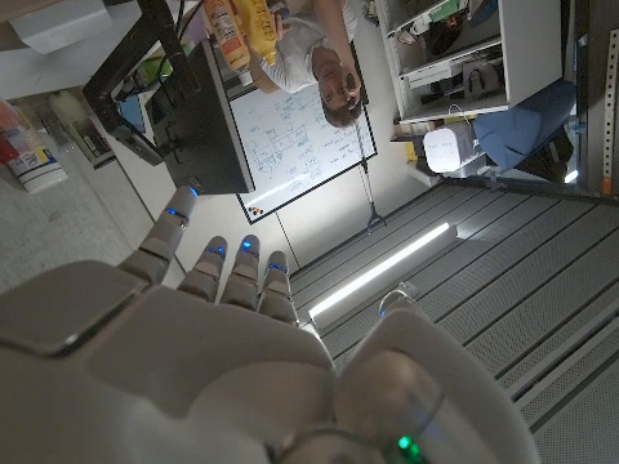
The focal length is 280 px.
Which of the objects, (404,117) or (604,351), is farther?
(404,117)

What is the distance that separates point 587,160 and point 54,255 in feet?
9.15

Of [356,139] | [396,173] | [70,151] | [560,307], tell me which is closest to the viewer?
[70,151]

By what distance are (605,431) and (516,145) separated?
1359 mm

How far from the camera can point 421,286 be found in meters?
1.90

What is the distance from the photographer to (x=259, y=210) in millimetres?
2091

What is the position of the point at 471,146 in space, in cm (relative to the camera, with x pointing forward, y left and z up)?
(207.3, -112.3, 55.1)

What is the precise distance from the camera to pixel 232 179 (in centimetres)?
83.5

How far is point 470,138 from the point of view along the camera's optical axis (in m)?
2.06

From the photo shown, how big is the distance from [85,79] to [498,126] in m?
2.09

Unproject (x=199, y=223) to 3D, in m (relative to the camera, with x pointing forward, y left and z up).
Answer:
(2.193, 0.868, 0.059)

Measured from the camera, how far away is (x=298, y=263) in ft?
8.48

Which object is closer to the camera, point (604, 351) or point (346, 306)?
point (604, 351)

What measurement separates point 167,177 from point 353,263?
157.4 centimetres

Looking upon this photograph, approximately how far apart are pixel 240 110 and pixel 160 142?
93.4 centimetres

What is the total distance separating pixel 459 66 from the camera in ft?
6.61

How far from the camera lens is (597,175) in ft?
6.32

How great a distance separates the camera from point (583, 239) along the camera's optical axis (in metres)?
1.78

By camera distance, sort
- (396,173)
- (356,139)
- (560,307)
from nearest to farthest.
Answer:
(560,307)
(356,139)
(396,173)

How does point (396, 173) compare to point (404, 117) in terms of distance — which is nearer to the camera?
point (404, 117)

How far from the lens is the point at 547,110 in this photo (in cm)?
168.4

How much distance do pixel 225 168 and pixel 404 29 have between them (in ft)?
6.72

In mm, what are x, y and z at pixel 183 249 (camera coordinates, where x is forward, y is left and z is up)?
(2188, 991, -128)
